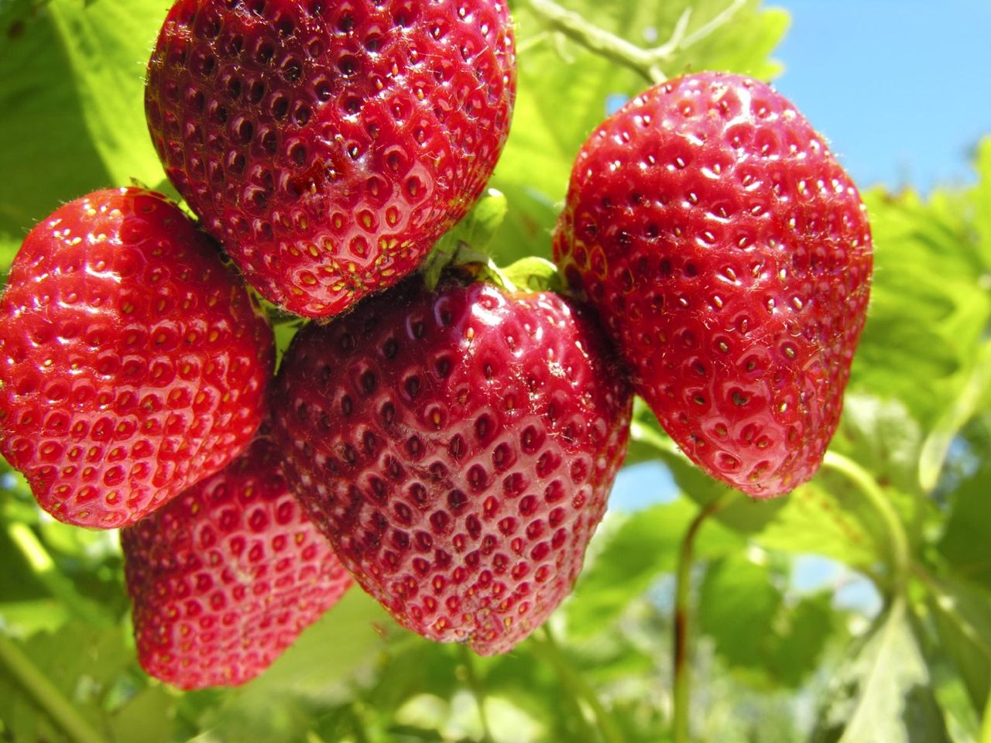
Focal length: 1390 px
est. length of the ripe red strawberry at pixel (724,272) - 43mm
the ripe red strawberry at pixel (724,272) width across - 29mm
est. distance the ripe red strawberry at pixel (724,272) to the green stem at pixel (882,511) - 69mm
